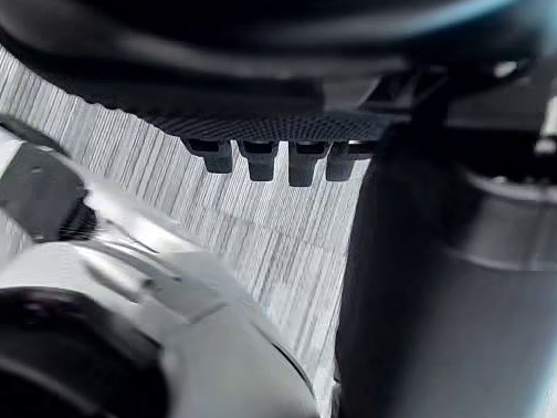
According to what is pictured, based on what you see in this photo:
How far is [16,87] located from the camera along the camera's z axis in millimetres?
516

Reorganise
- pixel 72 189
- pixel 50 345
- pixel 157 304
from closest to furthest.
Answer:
pixel 50 345 → pixel 157 304 → pixel 72 189

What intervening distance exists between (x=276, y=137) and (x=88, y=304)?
0.066 meters

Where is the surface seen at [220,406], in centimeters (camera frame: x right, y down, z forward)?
(-1.4, 4.7, 7.8)

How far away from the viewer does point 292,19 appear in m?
0.045

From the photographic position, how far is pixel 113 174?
55.2 cm

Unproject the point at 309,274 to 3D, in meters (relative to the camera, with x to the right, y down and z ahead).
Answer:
(0.064, 0.134, 0.666)

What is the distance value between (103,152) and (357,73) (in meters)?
0.585

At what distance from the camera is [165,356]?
8.3 centimetres

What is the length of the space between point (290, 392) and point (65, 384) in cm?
6.0

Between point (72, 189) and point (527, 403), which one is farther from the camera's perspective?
point (72, 189)

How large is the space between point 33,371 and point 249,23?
73 millimetres

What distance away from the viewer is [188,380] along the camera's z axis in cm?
8.0

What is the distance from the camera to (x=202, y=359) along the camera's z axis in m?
0.089

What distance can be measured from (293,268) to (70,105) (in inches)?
18.60

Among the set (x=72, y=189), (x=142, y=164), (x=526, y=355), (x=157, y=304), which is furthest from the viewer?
(x=142, y=164)

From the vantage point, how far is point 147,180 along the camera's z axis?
56.8cm

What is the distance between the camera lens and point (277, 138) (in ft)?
0.270

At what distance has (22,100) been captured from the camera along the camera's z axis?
20.39 inches

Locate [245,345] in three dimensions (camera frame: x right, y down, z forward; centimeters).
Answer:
(-1.1, 4.7, 11.2)

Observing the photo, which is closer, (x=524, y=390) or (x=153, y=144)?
(x=524, y=390)

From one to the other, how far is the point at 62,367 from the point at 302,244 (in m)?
0.601

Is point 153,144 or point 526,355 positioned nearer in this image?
point 526,355
